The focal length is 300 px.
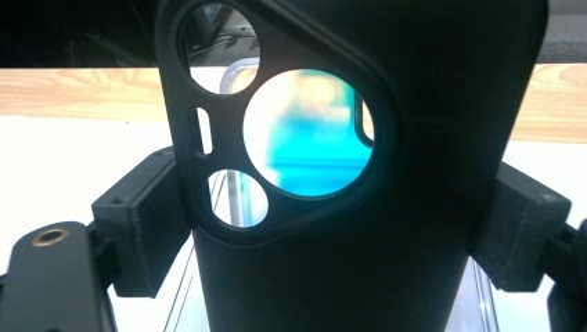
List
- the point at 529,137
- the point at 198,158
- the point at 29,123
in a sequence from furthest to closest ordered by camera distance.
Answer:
1. the point at 29,123
2. the point at 529,137
3. the point at 198,158

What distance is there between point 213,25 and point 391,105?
1503 mm

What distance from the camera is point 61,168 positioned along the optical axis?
26.0cm

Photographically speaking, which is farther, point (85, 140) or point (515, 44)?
point (85, 140)

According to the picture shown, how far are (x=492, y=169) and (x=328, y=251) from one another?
0.152ft

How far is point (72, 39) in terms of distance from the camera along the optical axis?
3.772 ft

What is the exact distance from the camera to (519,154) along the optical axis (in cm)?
20.2

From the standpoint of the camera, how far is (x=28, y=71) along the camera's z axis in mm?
411

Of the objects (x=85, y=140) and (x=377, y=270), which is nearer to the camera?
(x=377, y=270)

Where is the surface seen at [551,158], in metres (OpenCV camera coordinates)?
(0.169, -0.005, 0.195)

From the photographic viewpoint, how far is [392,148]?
0.235 ft

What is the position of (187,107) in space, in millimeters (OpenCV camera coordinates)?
(-26, -15, 75)

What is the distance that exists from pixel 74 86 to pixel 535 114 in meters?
0.482

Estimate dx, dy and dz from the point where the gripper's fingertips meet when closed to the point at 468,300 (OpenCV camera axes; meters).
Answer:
(0.079, 0.061, 0.036)

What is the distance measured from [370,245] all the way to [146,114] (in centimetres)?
29.9

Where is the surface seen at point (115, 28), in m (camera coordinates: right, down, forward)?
(-0.678, -0.526, 1.141)

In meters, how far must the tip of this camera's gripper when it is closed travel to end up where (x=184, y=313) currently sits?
0.127

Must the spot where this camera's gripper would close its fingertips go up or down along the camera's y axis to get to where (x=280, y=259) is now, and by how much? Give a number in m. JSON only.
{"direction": "down", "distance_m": 0.021}

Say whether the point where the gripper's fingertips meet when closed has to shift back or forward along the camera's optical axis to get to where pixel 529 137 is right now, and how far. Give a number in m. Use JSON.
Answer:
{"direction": "forward", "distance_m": 0.117}

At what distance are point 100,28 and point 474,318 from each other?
1423 mm

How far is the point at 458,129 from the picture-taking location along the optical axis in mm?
68

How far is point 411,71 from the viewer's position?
0.064 meters

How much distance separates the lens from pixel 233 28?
145.3 cm

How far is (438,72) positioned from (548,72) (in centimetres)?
28.3

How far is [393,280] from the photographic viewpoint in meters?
0.087

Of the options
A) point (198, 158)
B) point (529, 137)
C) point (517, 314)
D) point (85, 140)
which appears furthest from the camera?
point (85, 140)

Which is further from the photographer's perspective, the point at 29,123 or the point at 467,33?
the point at 29,123
